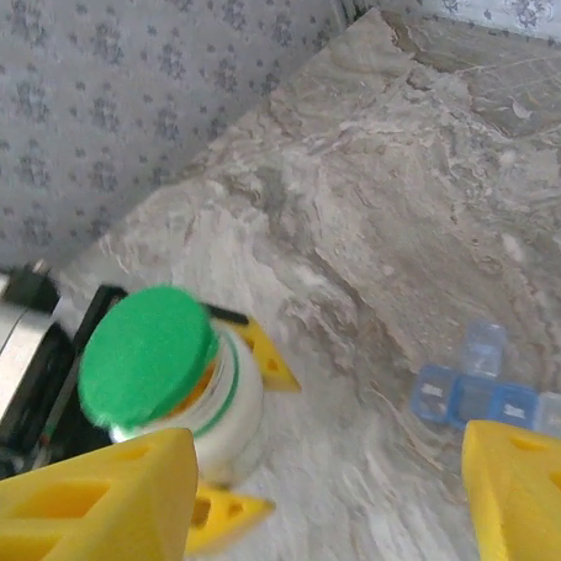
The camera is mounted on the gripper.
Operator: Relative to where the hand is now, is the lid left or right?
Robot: In this image, the lid sits on the gripper's left.
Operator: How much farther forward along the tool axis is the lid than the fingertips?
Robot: Depth-wise, along the approach, the lid lies in front of the fingers by 0.035 metres.
